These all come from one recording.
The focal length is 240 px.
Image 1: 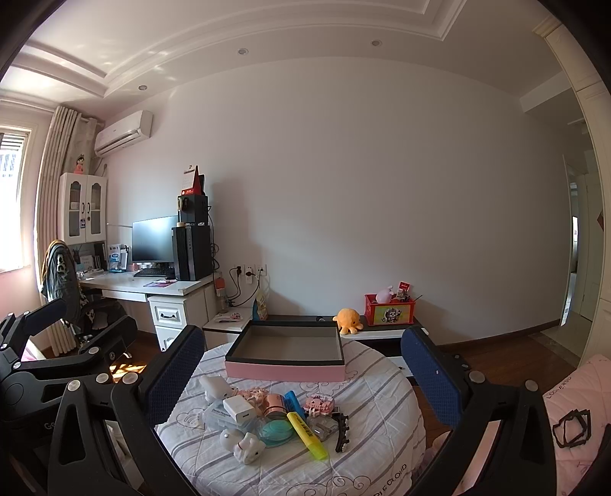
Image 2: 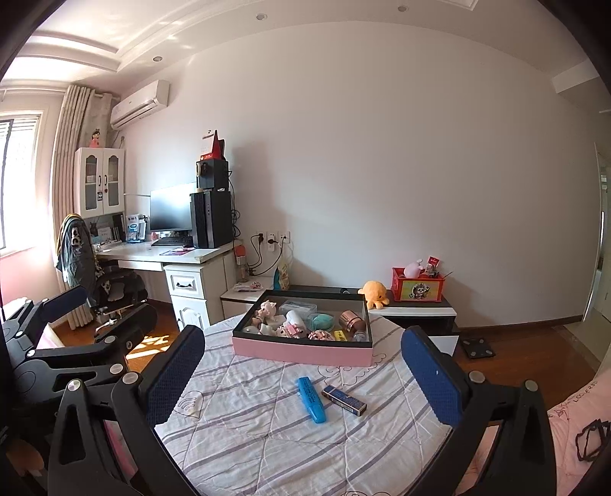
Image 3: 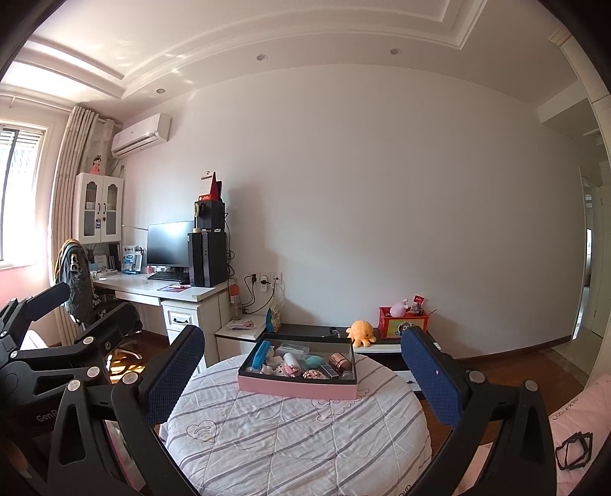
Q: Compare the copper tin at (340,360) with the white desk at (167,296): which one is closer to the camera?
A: the copper tin
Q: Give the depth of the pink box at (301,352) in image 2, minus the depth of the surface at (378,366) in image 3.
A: -0.17m
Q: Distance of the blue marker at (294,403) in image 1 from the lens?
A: around 0.39m
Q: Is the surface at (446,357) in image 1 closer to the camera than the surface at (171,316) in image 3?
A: yes
